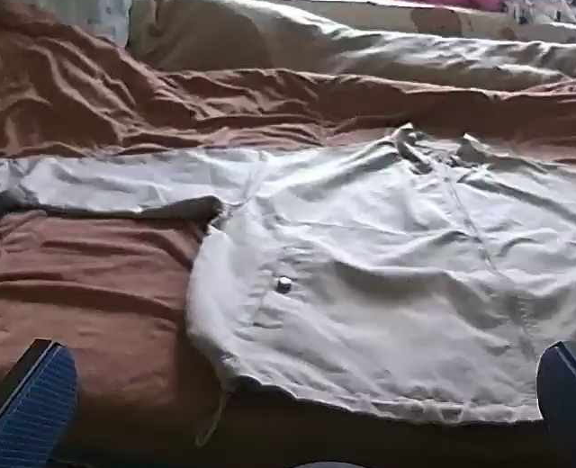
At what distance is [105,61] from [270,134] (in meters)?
0.425

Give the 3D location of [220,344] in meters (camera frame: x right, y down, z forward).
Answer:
(-0.053, 0.088, 0.434)

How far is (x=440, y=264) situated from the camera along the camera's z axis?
24.57 inches

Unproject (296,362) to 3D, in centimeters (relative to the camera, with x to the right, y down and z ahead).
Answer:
(0.7, 10.6, 45.0)

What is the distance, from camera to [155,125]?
3.571 feet

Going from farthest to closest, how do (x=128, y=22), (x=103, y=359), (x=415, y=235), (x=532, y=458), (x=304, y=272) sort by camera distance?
(x=128, y=22) → (x=415, y=235) → (x=304, y=272) → (x=103, y=359) → (x=532, y=458)

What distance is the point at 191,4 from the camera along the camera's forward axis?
140.7 cm

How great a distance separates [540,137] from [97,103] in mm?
935

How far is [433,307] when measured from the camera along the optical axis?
0.538m

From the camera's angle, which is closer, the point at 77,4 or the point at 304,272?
the point at 304,272

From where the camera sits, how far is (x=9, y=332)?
1.542 feet

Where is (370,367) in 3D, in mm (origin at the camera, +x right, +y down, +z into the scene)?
(68, 112, 450)

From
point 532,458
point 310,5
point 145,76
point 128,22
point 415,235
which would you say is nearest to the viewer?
point 532,458

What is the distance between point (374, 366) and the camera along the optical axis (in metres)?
0.453

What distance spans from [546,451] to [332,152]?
2.229ft

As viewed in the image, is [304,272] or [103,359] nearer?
[103,359]

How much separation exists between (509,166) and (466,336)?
0.556 m

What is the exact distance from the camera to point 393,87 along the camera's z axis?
1.175 metres

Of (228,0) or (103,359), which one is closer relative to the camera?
(103,359)

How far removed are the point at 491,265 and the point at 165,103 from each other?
76.3 centimetres

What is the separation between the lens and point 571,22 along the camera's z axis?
194.2cm

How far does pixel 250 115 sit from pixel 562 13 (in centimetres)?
157.8

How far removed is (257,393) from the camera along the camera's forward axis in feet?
1.377
